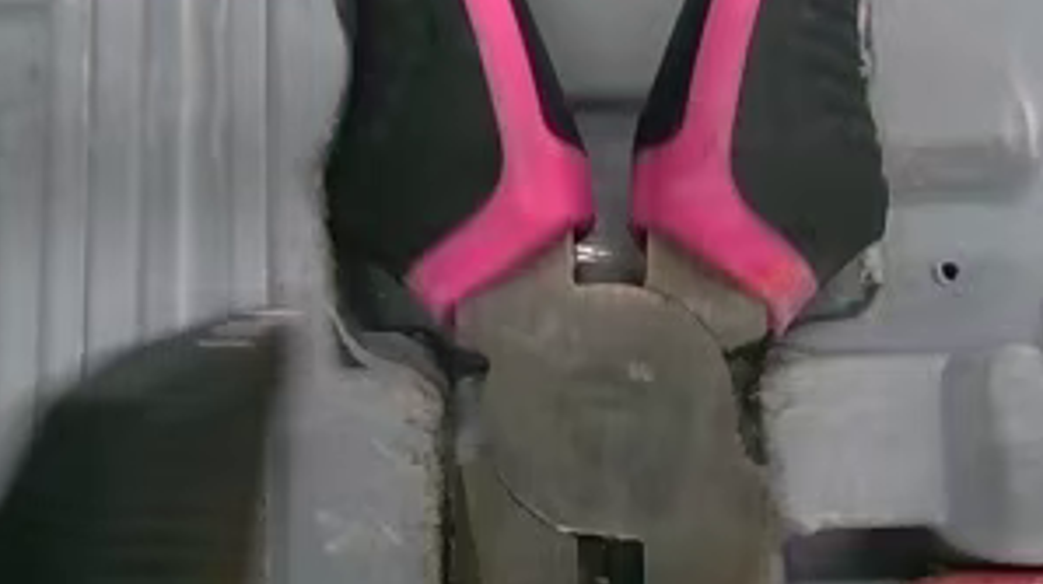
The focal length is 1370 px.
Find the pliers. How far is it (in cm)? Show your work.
Location: (617, 529)
Endpoints: (327, 171), (880, 171)
Apparent size = 880 - 327 = 553 px
Real size ~ 4.9 cm
Distance = focal length * real size / apparent size = 1370 * 4.9 / 553 = 12.1 cm
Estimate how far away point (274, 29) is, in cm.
12.9
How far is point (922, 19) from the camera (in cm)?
13.3
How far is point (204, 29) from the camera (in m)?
0.125
